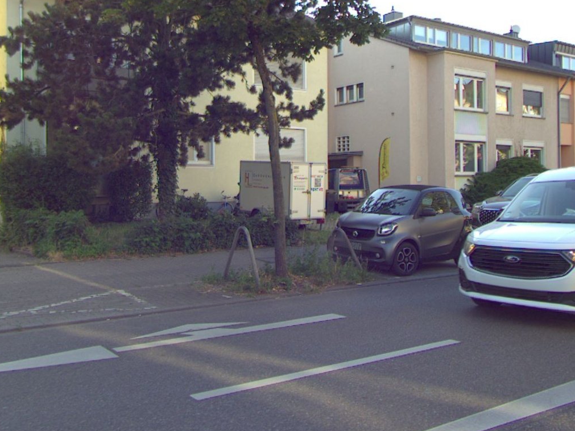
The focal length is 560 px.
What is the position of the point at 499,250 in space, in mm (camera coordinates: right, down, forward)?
(2485, 381, 7246)

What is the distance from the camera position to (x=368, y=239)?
10558 mm

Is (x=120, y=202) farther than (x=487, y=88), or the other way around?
(x=487, y=88)

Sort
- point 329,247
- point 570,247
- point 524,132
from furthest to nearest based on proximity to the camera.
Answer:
point 524,132 > point 329,247 > point 570,247

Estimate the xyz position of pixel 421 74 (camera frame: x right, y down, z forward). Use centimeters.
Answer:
(646, -672, 2858)

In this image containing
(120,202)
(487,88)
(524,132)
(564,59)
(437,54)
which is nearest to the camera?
(120,202)

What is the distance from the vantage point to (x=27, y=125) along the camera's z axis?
16617 mm

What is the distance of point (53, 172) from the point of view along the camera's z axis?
47.4 feet

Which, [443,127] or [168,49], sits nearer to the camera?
[168,49]

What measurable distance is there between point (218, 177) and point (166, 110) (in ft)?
24.3

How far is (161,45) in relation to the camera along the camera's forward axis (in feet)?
39.3

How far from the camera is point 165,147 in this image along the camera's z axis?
12732mm

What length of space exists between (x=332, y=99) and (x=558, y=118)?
14669 millimetres

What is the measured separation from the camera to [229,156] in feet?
71.0

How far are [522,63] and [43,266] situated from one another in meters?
30.3

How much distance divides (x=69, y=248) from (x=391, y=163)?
813 inches

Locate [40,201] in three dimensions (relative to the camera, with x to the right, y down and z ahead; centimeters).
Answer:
(-659, -33, 1418)

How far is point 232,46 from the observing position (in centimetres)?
1047

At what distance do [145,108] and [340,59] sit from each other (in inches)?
785

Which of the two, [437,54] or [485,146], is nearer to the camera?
[437,54]

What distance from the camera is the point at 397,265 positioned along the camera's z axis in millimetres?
10418

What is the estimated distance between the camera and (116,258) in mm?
10538

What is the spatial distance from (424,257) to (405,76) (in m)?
17.9
